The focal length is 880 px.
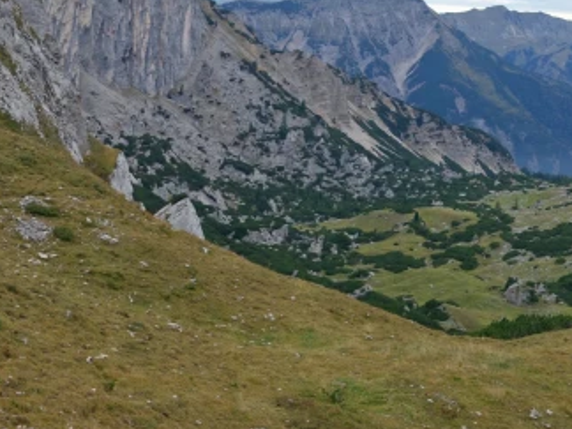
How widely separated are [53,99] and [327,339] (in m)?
30.0

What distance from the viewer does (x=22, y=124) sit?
49.2 meters

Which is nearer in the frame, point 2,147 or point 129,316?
point 129,316

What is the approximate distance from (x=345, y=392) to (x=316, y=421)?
2691 mm

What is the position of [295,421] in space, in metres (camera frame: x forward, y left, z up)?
(25.00, -0.33, -5.84)

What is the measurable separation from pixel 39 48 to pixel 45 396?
4262cm

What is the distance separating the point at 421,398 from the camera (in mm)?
28016

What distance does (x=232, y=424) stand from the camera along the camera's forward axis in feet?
78.1

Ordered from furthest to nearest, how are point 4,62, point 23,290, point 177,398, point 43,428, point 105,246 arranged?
point 4,62
point 105,246
point 23,290
point 177,398
point 43,428

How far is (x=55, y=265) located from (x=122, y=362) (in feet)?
30.2

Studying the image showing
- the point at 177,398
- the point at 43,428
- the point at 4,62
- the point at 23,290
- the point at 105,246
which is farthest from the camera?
the point at 4,62

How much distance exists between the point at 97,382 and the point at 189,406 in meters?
2.54

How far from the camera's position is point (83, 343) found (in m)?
27.5

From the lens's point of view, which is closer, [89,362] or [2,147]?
[89,362]

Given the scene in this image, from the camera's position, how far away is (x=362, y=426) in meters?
25.2

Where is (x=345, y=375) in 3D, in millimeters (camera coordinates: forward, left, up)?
(29636, -2050, -5422)

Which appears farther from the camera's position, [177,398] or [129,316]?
[129,316]

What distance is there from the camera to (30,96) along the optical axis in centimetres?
5317

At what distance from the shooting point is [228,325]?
1343 inches

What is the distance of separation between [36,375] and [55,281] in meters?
9.81

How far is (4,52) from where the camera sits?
5228cm

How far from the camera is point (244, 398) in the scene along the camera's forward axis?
25897mm

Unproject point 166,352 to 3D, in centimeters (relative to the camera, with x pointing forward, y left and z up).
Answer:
(2902, 373, -444)
